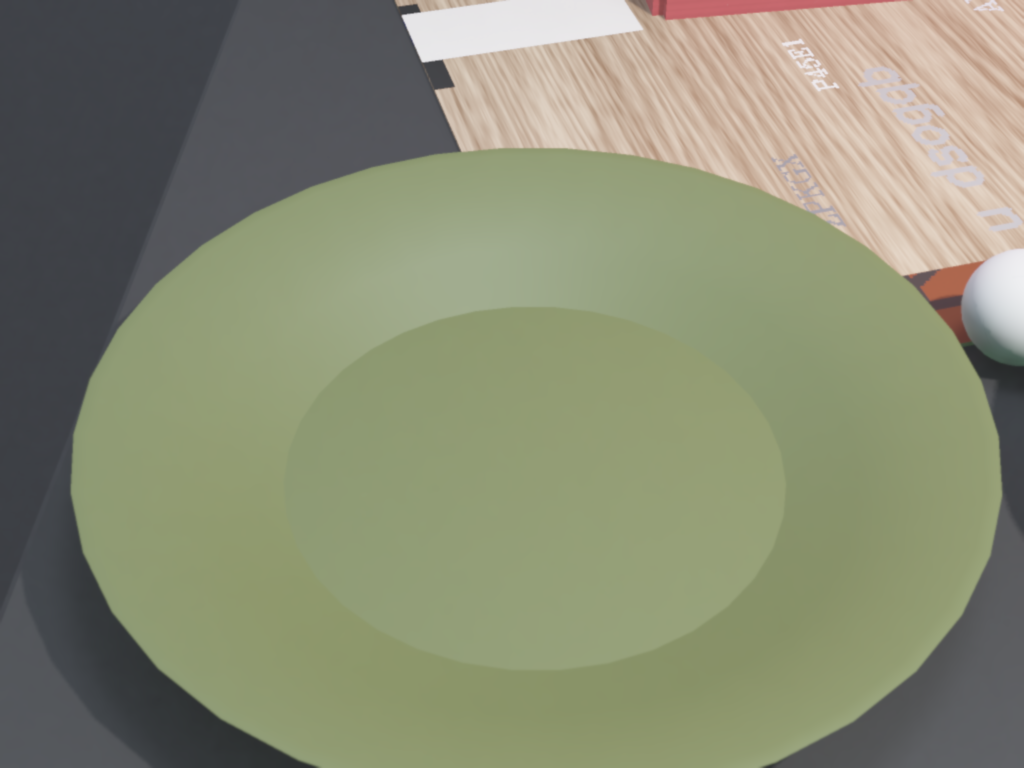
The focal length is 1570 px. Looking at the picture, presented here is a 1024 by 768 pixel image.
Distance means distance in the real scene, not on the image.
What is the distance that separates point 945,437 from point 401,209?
14.2cm

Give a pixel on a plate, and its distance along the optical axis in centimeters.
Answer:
(536, 469), 34.0 centimeters

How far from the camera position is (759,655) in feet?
0.967

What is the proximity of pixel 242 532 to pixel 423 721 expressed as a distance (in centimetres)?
6.3

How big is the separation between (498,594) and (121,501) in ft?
0.253

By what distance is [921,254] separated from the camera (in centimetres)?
40.0

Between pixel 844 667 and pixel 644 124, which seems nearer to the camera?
pixel 844 667

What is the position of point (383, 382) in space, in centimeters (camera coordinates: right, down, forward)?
(-2.9, 0.0, 36.0)

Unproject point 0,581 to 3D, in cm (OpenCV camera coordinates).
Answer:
(-47.6, 18.4, 146.6)

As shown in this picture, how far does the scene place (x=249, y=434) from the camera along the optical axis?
343mm

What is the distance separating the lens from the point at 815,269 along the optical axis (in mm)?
368

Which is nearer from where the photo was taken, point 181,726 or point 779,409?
point 181,726

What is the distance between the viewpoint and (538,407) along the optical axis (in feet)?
1.160

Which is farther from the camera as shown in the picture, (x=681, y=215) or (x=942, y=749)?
(x=681, y=215)

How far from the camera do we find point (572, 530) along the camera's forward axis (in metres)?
0.327

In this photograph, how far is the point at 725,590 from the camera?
0.315 m

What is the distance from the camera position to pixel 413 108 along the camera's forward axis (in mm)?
452

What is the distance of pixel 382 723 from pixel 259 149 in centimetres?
20.8
